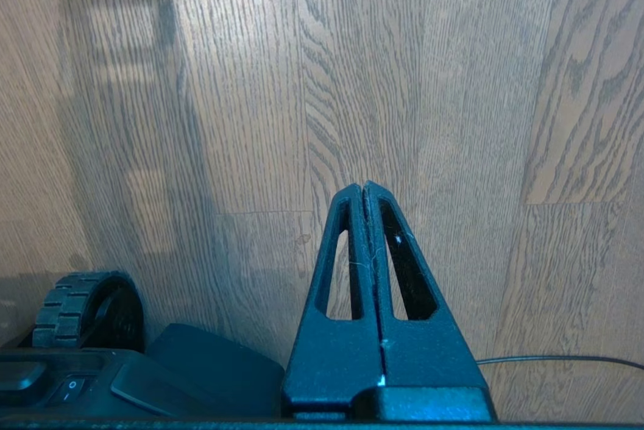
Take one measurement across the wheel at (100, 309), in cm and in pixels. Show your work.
True span ≈ 11.7 cm
Opposite edges: (42, 308), (142, 311)
Span in pixels = √((142 − 42)² + (311 − 308)²) = 100 px
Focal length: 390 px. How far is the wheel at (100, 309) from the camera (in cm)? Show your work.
Distance from the camera = focal length × true span / span in pixels = 390 × 11.7 / 100 = 45.6 cm
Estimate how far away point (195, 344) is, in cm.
50.5
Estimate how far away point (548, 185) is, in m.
0.458
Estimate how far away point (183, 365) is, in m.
0.458
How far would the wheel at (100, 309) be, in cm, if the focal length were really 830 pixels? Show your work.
Distance from the camera = focal length × true span / span in pixels = 830 × 11.7 / 100 = 97.1 cm
